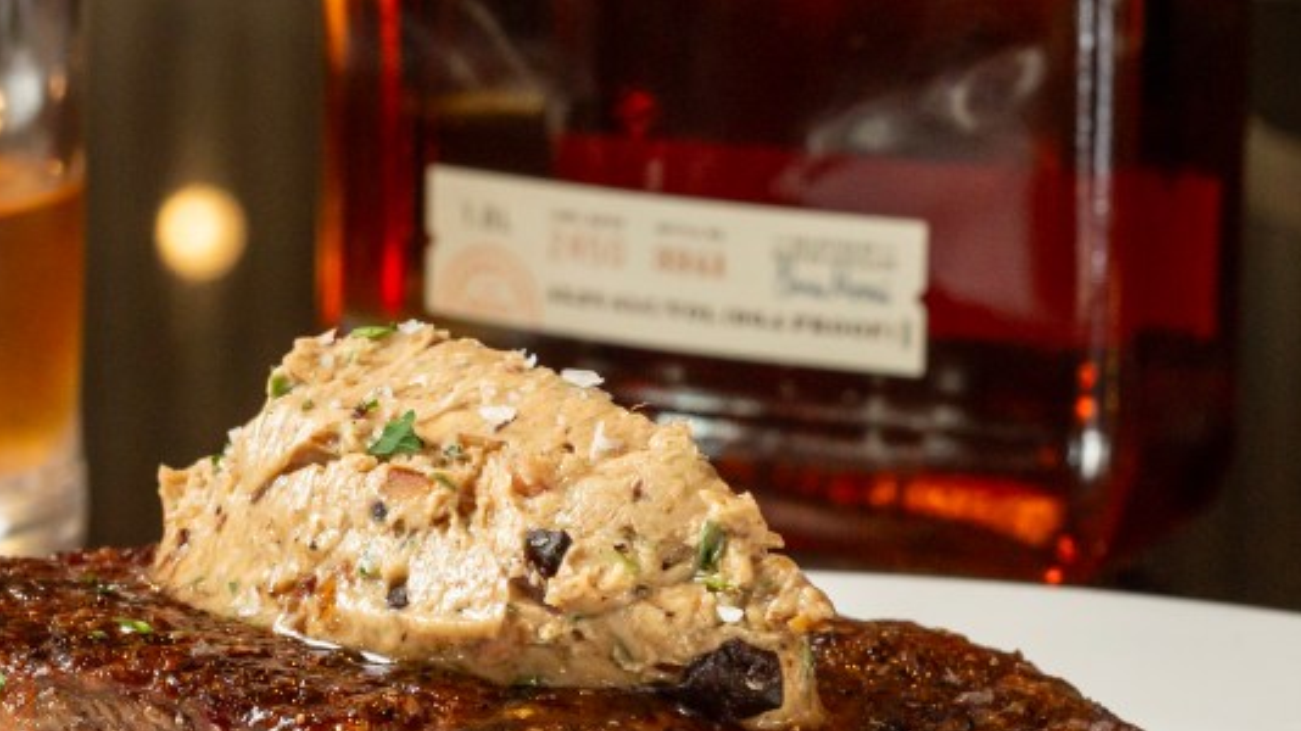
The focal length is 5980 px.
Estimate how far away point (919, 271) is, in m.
0.81
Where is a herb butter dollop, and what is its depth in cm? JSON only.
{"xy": [493, 529], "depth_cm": 64.3}
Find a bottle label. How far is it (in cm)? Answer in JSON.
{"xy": [678, 276], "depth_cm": 83.5}
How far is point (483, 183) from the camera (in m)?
0.85
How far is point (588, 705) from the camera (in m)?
0.64
